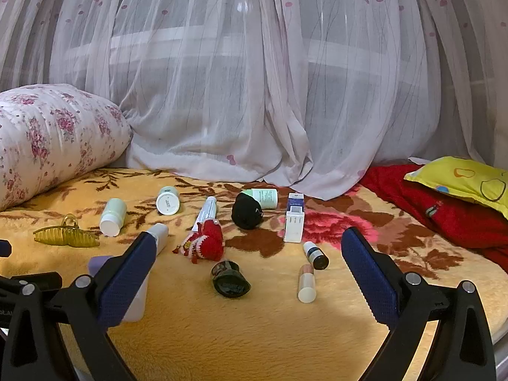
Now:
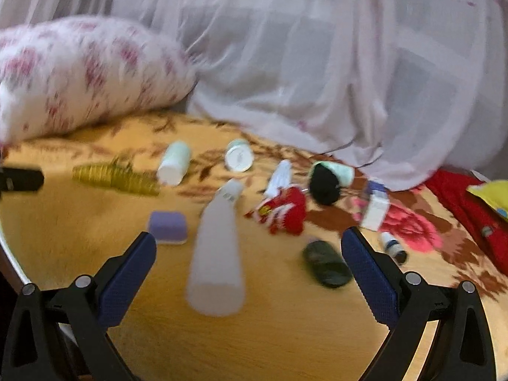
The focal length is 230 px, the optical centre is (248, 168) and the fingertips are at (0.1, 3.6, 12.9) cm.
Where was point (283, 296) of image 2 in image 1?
[191, 310]
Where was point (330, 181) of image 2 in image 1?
[250, 207]
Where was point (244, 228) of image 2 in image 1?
[169, 262]
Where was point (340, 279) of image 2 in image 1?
[237, 289]
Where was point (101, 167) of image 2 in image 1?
[54, 229]
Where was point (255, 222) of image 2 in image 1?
[181, 255]
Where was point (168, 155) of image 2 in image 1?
[106, 211]
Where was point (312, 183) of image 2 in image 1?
[233, 212]
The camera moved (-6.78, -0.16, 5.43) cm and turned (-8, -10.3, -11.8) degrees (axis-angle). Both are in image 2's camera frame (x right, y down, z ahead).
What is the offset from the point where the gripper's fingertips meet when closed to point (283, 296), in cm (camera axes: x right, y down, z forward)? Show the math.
Same point in image 1: (191, 310)
Lens distortion: too large to triangulate
Depth by eye ≈ 14.0 cm
Right of the camera ≈ 2.4 cm
Down from the camera ≈ 8.9 cm
Offset = (right, down, depth) − fingertips = (2.4, 8.9, 14.0) − (0.1, 3.6, 12.9) = (2.3, 5.3, 1.1) cm
Between the fingers? no
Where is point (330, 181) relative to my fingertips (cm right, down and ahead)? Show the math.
Same point in image 1: (250, 207)
Lens distortion: too large to triangulate
Depth by eye ≈ 36.1 cm
Right of the camera ≈ 13.5 cm
Down from the camera ≈ 2.1 cm
Offset = (right, down, depth) − fingertips = (13.5, 2.1, 36.1) − (0.1, 3.6, 12.9) = (13.4, -1.5, 23.2) cm
Between the fingers? no
